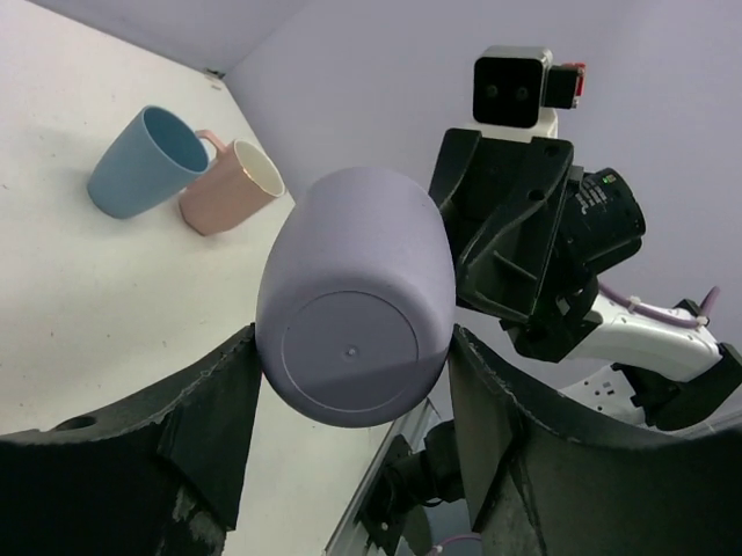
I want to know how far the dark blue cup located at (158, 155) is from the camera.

40.6 centimetres

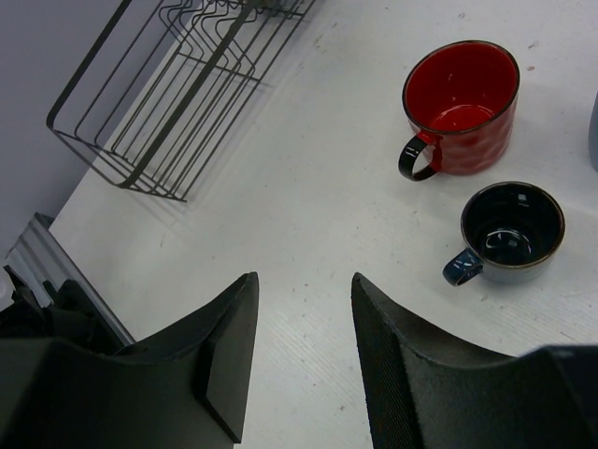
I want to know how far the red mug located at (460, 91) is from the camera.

34.7 centimetres

